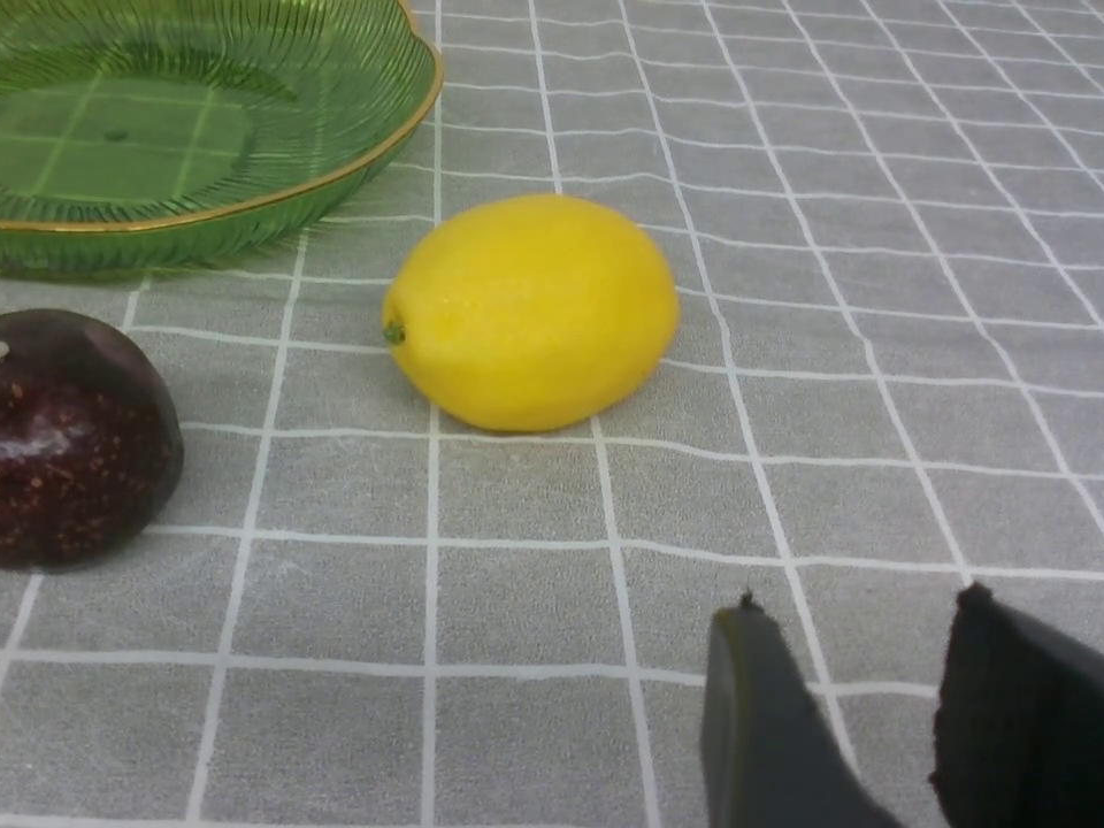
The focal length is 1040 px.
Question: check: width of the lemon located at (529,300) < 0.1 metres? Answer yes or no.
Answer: yes

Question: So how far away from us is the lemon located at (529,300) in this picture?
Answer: 27.2 centimetres

